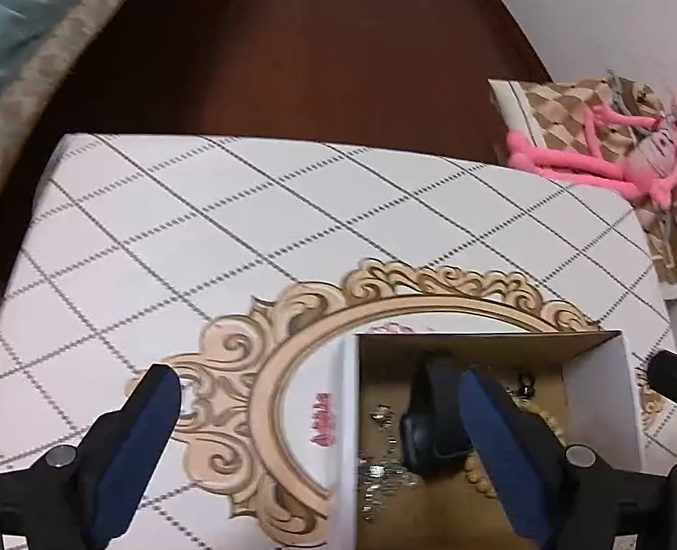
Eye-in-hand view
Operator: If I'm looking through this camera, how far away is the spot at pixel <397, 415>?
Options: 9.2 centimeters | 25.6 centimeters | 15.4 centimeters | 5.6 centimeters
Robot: 25.6 centimeters
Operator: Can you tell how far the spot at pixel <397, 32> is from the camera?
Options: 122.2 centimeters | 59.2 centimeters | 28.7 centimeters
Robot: 122.2 centimeters
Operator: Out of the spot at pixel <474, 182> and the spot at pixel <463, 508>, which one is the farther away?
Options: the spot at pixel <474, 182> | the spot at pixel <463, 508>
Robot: the spot at pixel <474, 182>
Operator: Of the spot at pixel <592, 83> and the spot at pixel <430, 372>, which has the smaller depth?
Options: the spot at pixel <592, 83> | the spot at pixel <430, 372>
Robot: the spot at pixel <430, 372>
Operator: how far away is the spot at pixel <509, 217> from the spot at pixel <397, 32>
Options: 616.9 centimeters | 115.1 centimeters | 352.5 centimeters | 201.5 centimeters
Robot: 115.1 centimeters
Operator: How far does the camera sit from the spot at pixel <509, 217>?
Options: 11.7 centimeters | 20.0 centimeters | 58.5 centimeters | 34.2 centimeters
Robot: 34.2 centimeters
